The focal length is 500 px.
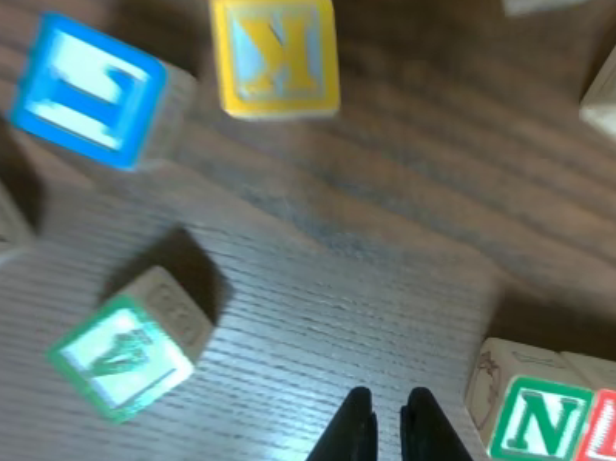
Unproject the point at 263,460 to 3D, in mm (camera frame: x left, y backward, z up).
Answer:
(16, -188, -85)

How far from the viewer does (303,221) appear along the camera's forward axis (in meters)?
0.17

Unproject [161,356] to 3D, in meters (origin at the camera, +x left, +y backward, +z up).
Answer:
(0.041, -0.149, -0.036)

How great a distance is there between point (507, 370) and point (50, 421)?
158 millimetres

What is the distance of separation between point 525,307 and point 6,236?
0.555ft

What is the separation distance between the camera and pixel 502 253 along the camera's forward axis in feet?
0.56

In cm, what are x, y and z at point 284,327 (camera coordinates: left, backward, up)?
(0.7, -17.8, -3.4)

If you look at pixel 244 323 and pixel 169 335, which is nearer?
pixel 169 335

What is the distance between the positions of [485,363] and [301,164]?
94 millimetres

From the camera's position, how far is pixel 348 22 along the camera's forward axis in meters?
0.16

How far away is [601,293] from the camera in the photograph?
0.17 meters

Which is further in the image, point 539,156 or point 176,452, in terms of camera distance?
point 176,452

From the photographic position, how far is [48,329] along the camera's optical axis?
18.1 cm

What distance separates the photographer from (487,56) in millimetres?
158

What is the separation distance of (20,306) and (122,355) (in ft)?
0.17

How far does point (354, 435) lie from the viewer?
0.07m

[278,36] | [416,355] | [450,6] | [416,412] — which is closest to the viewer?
[416,412]

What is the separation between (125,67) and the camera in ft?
0.44

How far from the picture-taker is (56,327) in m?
0.18

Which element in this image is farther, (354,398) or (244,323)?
(244,323)

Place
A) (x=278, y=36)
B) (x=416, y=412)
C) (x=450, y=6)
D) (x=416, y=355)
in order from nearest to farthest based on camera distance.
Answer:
(x=416, y=412) → (x=278, y=36) → (x=450, y=6) → (x=416, y=355)

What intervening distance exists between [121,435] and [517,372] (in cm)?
14.0
